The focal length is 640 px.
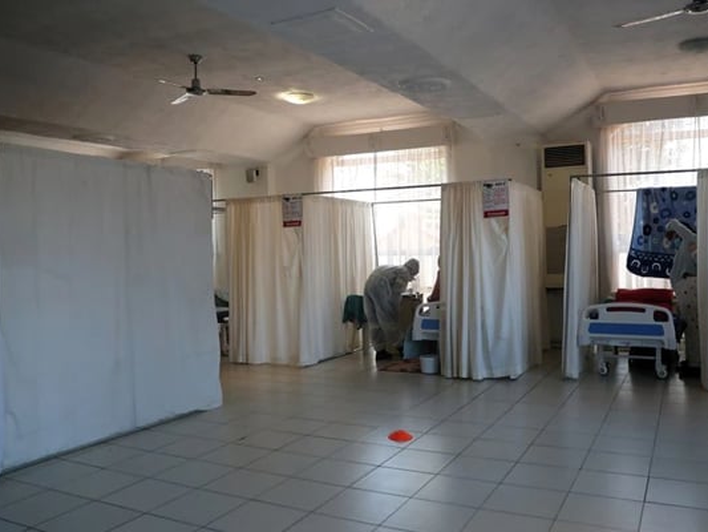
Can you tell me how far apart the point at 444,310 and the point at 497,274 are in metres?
0.69

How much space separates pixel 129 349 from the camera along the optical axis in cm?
517

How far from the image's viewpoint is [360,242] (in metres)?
9.05

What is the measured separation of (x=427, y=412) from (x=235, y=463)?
1844 mm

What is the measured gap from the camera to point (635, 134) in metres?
8.27

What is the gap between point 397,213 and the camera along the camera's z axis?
963cm

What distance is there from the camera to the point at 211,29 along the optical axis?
6039 mm

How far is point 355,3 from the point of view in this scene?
13.5 ft

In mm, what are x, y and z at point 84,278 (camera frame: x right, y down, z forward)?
(-2019, 95, 4854)

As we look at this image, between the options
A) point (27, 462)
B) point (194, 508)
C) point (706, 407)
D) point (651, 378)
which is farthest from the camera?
point (651, 378)

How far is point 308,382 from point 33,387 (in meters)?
3.07

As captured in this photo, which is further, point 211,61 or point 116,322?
point 211,61

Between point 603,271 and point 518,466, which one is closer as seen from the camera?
point 518,466

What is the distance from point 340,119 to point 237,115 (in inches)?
65.4

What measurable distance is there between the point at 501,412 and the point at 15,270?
3.91 metres

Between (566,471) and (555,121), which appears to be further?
(555,121)

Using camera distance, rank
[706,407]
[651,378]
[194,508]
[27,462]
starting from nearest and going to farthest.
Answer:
[194,508], [27,462], [706,407], [651,378]

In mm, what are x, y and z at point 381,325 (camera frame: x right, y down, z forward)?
(357, 750, 8086)

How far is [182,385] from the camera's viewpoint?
562 cm

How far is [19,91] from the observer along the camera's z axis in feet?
23.9

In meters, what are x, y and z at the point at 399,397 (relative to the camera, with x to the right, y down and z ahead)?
(0.44, 1.27, 6.18)

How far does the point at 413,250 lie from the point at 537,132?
2450mm

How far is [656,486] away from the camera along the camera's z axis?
12.0 feet
